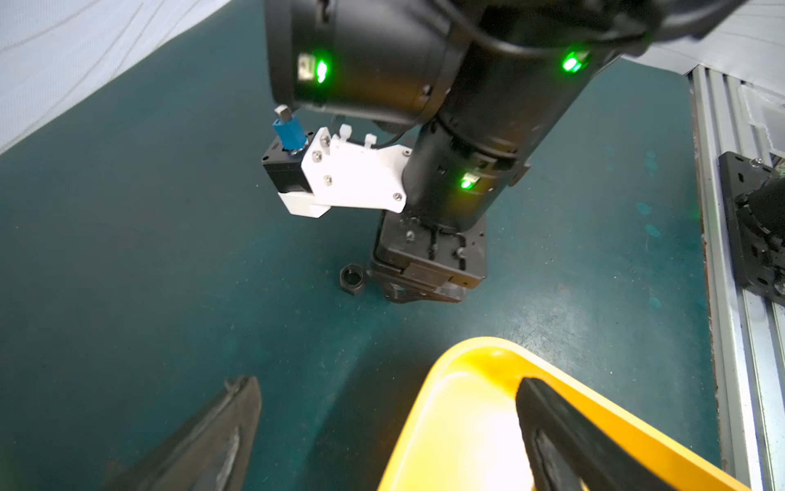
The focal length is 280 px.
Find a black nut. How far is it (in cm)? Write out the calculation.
Location: (353, 273)
Opposite edges: (352, 264), (352, 294)
Size in pixels = 294 - 264 = 30 px
True size: about 2.6 cm
Depth = focal length * true size / size in pixels = 280 * 2.6 / 30 = 24.3 cm
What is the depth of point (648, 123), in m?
0.39
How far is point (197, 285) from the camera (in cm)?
24.1
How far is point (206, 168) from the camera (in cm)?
29.2
